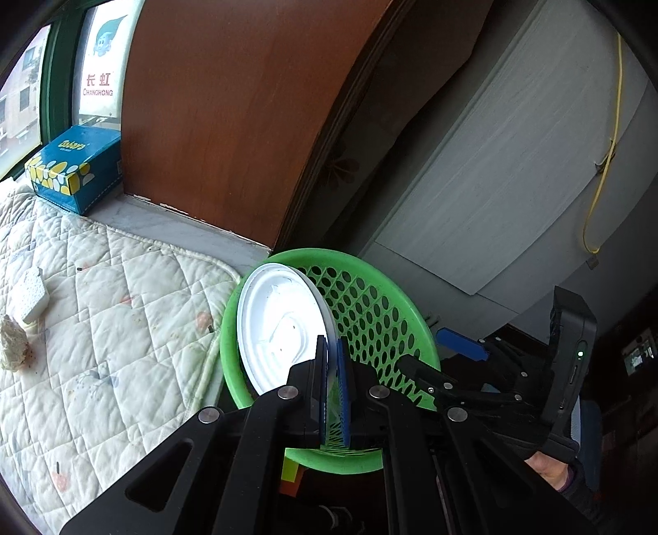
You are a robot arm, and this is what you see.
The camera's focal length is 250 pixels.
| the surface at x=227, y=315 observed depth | 22.6 centimetres |
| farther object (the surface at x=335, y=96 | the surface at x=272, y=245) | the surface at x=272, y=245 |
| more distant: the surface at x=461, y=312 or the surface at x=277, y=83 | the surface at x=461, y=312 |
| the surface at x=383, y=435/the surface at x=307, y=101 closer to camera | the surface at x=383, y=435 |
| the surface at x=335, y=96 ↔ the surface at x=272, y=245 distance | 23.0 centimetres |
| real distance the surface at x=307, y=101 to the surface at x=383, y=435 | 27.6 centimetres |
